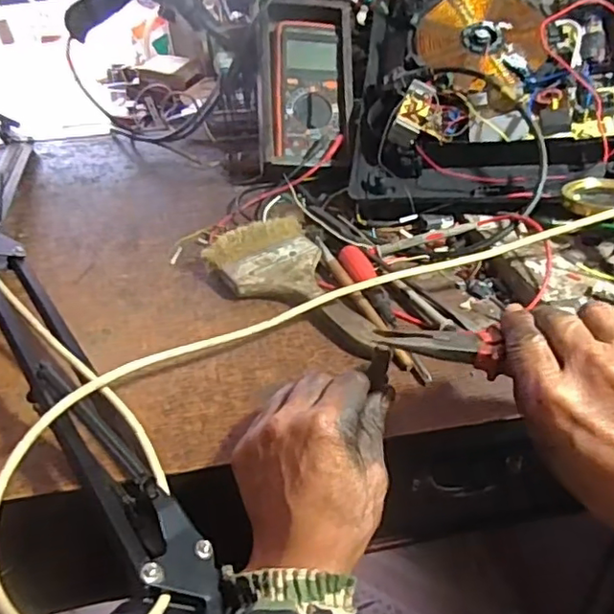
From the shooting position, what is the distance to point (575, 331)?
1.030ft

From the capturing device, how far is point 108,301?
1.707 ft

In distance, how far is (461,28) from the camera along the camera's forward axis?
2.221 ft

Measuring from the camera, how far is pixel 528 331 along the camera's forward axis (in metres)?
0.330

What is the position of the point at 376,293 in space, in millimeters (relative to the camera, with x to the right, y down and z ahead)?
(59, -11, 495)

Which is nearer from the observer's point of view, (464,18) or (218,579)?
(218,579)

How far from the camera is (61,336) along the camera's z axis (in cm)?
43.8

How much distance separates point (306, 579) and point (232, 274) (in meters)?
0.281

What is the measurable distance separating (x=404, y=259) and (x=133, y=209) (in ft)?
1.007

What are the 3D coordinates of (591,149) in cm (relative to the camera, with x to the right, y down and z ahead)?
(27.4, -15.1, 56.7)

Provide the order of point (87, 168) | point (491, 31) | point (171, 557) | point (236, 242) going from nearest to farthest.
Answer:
point (171, 557), point (236, 242), point (491, 31), point (87, 168)

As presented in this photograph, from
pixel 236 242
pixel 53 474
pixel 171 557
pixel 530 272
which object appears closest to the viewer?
pixel 171 557

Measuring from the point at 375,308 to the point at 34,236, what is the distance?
1.196 feet

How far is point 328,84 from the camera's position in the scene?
0.696 m

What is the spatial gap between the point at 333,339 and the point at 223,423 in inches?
4.56

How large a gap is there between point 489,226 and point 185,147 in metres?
0.424

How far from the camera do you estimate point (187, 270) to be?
55.8 cm

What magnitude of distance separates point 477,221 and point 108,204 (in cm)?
40.1

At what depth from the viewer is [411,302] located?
0.501 m

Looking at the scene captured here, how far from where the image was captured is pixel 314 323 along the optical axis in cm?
48.9

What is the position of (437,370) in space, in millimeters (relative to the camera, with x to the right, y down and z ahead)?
(98, 47, 442)

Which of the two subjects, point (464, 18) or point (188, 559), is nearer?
point (188, 559)

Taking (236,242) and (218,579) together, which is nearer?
(218,579)
